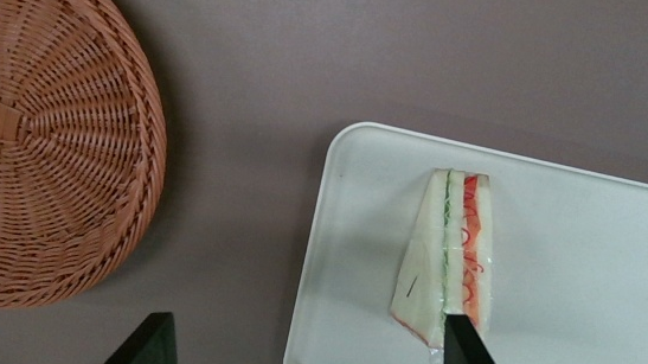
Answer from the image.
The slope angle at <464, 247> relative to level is 43°.
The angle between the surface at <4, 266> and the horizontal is 59°.
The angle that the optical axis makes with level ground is 76°.
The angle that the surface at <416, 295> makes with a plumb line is 9°.
